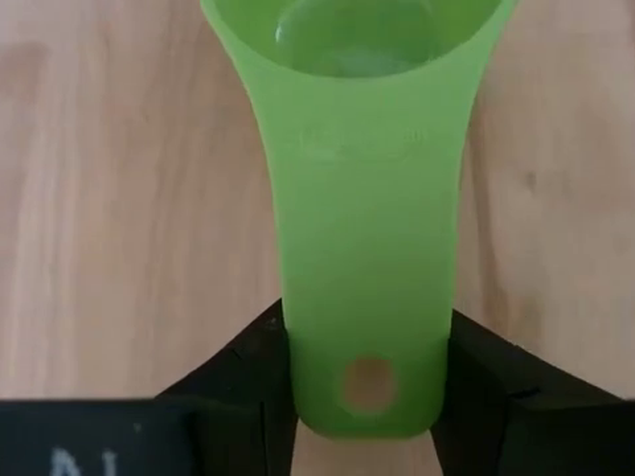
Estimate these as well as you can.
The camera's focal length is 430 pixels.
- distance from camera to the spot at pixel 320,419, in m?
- Around 0.082 metres.
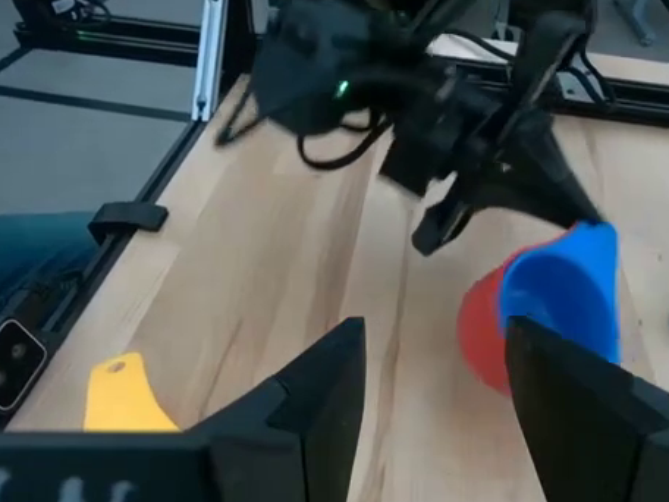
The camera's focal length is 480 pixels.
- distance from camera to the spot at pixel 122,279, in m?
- Around 0.385 metres.
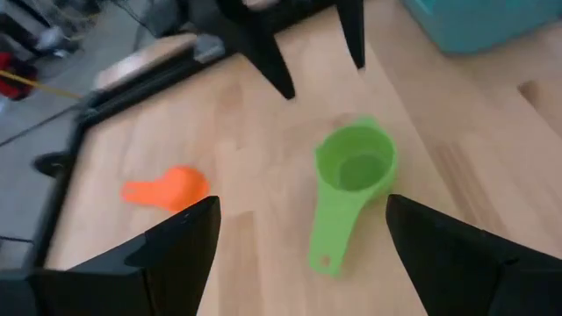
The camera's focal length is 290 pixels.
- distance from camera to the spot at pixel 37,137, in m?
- Around 2.805 metres.
